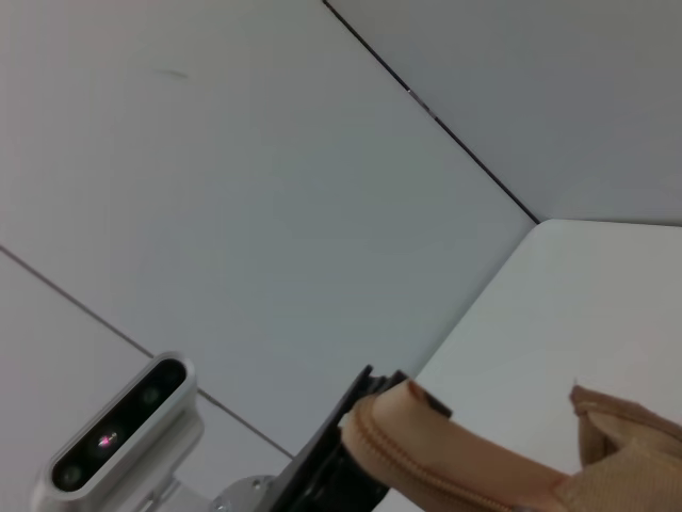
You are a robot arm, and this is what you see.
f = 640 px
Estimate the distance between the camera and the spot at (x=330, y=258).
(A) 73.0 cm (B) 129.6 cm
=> A
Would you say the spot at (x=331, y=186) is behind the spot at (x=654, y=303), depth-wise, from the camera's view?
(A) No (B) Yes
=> B
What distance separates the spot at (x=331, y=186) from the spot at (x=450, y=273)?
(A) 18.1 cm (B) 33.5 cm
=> A
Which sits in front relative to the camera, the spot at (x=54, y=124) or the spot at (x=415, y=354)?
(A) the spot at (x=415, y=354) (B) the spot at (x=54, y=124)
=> B
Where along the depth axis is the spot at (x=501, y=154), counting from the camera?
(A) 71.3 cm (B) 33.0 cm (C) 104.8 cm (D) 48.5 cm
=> A
